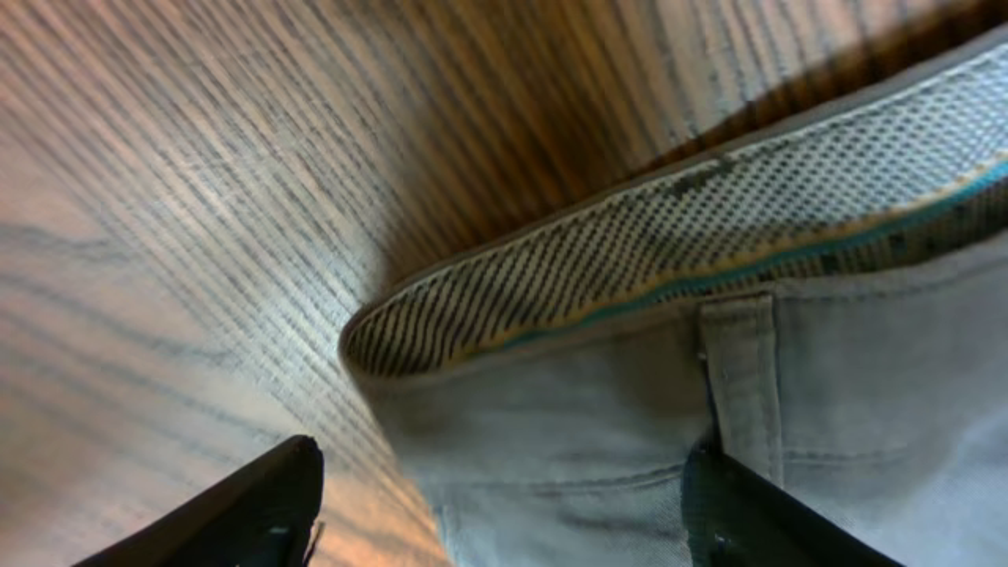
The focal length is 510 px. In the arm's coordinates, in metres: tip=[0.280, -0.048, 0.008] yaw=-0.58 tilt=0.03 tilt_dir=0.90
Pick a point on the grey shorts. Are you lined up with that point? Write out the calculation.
Grey shorts: at (764, 296)
Where the gripper would land: (501, 429)
Error right in the image ≈ 0.047 m
Error up in the image ≈ 0.031 m
Image right, in the arm's axes = (cos(yaw), sin(yaw)) = (cos(-0.58), sin(-0.58)) = (0.836, -0.548)
Image up, in the arm's axes = (-sin(yaw), cos(yaw)) = (0.548, 0.836)
Move = error right × image right + error up × image up = 0.047 × (0.836, -0.548) + 0.031 × (0.548, 0.836) = (0.056, 0.000) m
New position = tip + move = (0.280, -0.048) + (0.056, 0.000) = (0.336, -0.048) m
Length of the move = √(0.056² + 0.000²) = 0.056 m
Lined up (within 0.02 m)? 0.056 ≥ 0.02, so no
